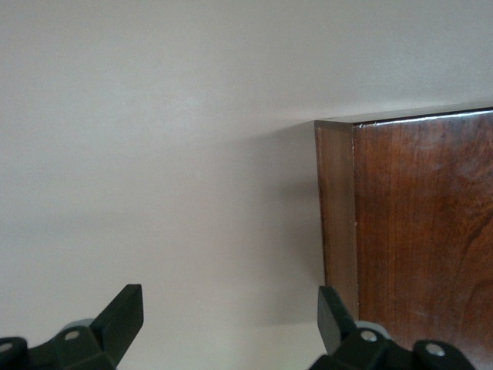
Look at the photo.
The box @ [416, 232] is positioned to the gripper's right.
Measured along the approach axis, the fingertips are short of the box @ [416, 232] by 18.0cm.
